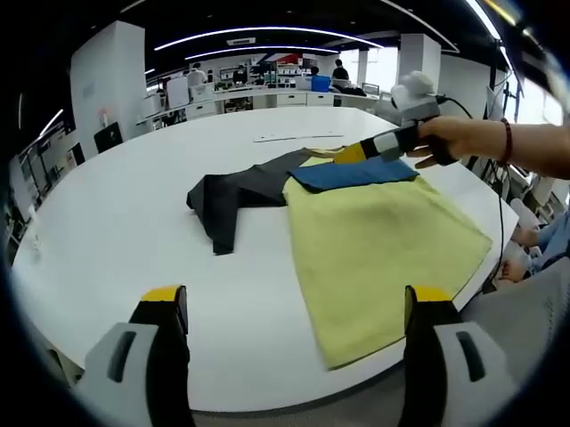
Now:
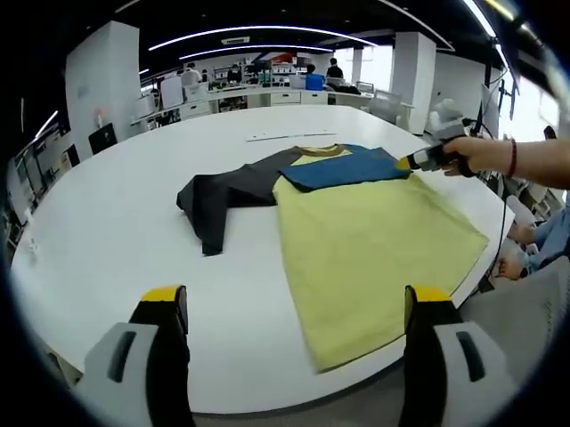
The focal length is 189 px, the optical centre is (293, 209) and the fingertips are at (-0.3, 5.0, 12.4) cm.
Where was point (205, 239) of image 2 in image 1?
[216, 239]
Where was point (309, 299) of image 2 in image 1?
[319, 298]
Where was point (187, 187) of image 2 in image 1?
[197, 186]
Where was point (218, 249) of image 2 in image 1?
[229, 249]
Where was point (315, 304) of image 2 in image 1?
[325, 303]
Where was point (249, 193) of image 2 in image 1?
[260, 193]
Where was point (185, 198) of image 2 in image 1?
[196, 198]
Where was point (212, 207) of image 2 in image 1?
[223, 207]
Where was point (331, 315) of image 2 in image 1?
[341, 314]
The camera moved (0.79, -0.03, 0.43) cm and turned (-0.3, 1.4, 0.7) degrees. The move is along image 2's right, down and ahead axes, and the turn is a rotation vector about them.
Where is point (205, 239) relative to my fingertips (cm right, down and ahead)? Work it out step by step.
In image 1: (216, 239)
Lens distortion: small
Corrected for the turn = (216, 239) rotated by (0.3, -1.4, -0.7) degrees = (211, 239)
Disparity in x = 211 - 205 = 6 px, too small to triangulate
Depth ≈ 22.2 cm
Right of the camera ≈ -11.4 cm
Down from the camera ≈ 3.9 cm
From the fingertips = (right, down, depth) - fingertips = (-11.4, 3.9, 22.2) - (-0.3, 5.0, 12.4) = (-11.1, -1.1, 9.8) cm
Would the fingertips close on that exact spot? no
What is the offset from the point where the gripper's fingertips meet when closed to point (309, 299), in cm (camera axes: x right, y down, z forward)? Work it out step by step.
In image 1: (319, 298)
Lens distortion: small
Corrected for the turn = (319, 298) rotated by (0.3, -1.4, -0.7) degrees = (315, 296)
Disparity in x = 315 - 309 = 6 px, too small to triangulate
Depth ≈ 17.5 cm
Right of the camera ≈ 1.6 cm
Down from the camera ≈ 9.1 cm
From the fingertips = (right, down, depth) - fingertips = (1.6, 9.1, 17.5) - (-0.3, 5.0, 12.4) = (1.9, 4.1, 5.1) cm
Would the fingertips close on that exact spot? no
